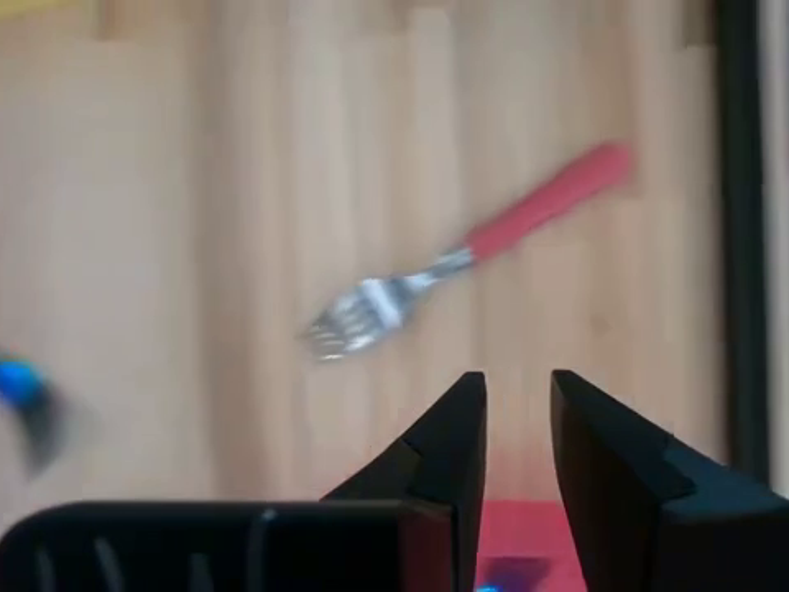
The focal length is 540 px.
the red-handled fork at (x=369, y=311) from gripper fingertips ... 0.16 metres
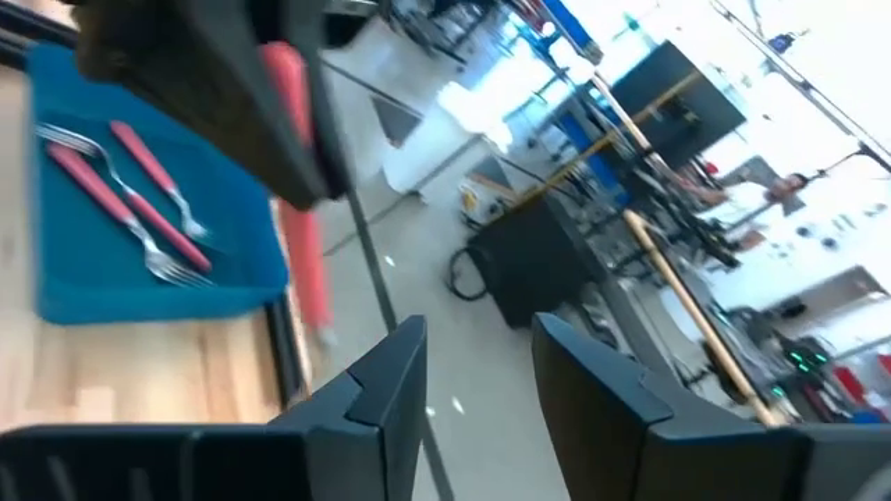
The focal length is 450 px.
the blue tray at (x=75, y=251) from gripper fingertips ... 0.42 metres
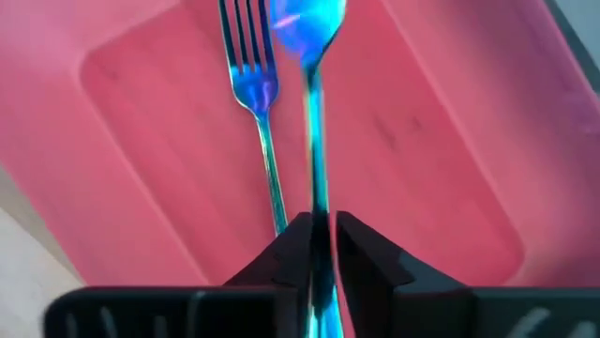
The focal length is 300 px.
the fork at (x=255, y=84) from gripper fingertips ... 0.09 metres
